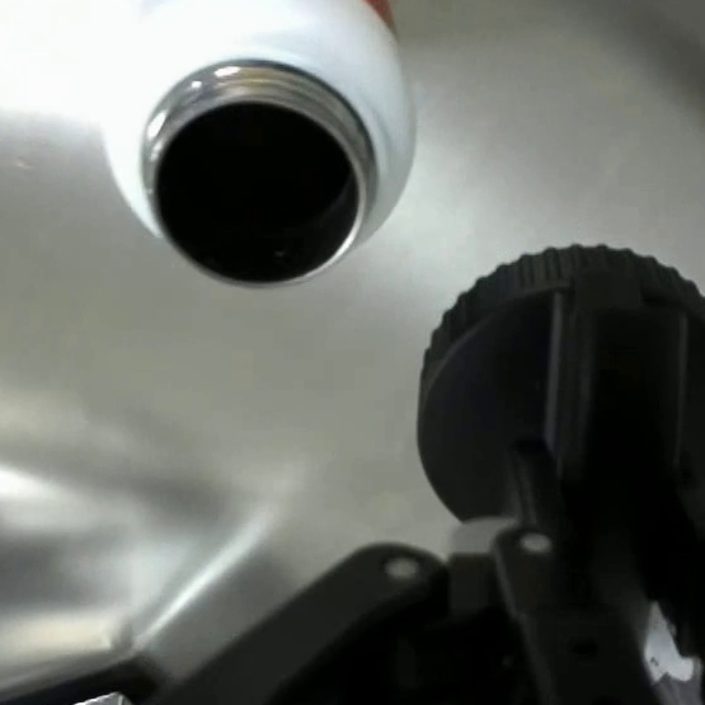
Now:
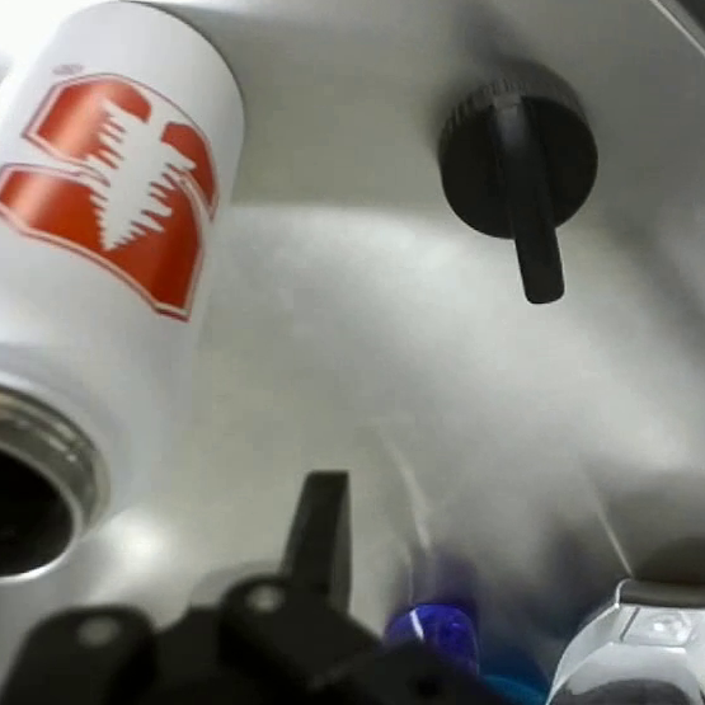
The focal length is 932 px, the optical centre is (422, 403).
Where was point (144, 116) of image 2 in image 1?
out of view
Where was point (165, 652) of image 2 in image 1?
on the gripper
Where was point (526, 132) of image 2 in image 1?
out of view
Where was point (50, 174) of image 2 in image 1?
out of view
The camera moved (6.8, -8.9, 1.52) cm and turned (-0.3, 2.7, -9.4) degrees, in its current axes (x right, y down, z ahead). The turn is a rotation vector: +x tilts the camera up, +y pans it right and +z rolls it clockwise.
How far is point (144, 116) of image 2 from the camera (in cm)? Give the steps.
Match in image 1: out of view, so can't triangulate
Depth ≈ 30.3 cm
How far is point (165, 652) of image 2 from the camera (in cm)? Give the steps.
Match in image 1: it moves with the camera, so can't triangulate
Depth ≈ 11.2 cm
